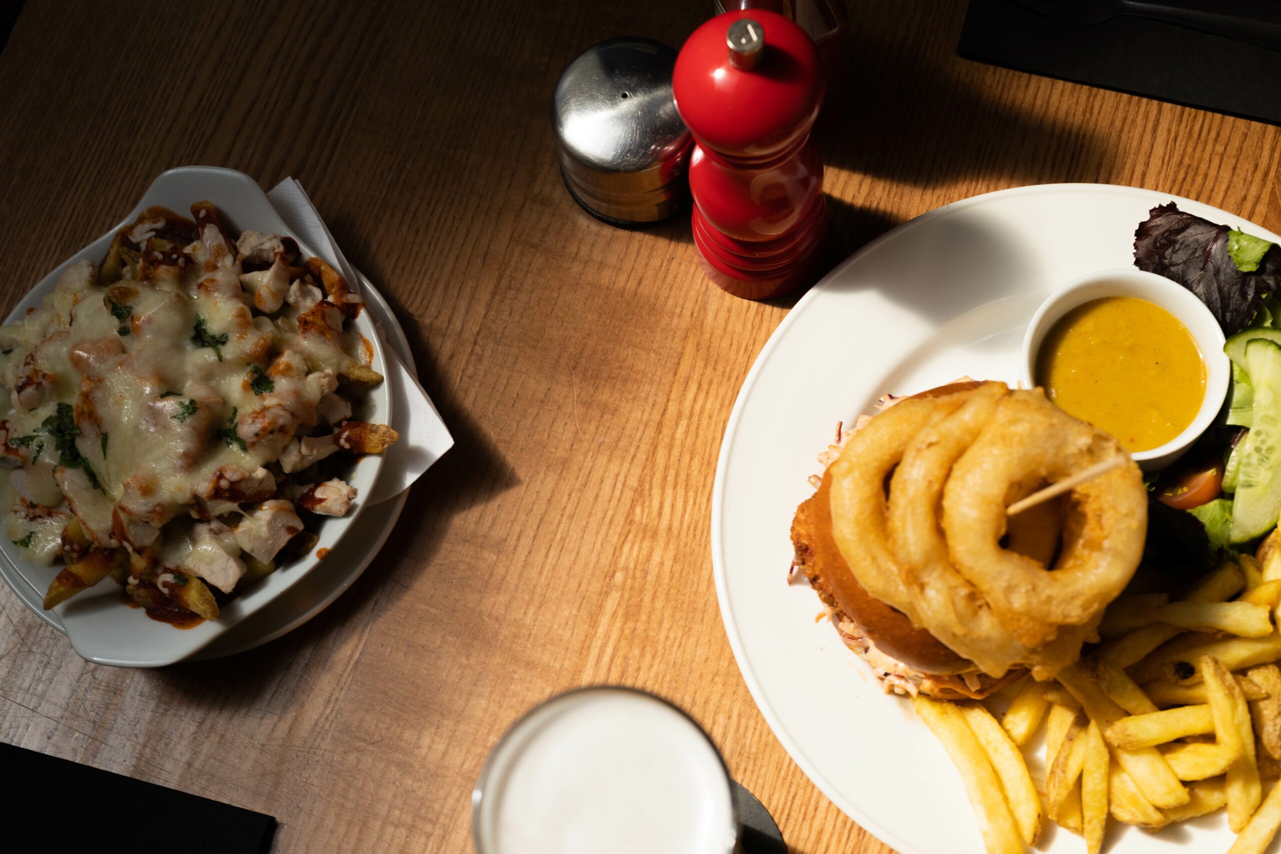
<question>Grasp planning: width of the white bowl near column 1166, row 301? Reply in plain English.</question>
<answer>My estimate is 7.1cm.</answer>
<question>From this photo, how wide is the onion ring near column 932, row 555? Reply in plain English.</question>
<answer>Around 7.7cm across.</answer>
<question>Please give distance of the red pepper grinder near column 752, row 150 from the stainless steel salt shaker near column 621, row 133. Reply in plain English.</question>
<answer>About 8.7cm.</answer>
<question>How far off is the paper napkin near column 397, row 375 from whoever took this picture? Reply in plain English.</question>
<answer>I'd estimate 48.8cm.</answer>
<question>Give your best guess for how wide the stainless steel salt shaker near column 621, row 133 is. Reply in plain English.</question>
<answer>5.0cm or so.</answer>
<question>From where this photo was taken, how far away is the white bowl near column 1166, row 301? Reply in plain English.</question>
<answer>Somewhere near 45.6cm.</answer>
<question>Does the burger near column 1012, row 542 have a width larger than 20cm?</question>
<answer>No.</answer>
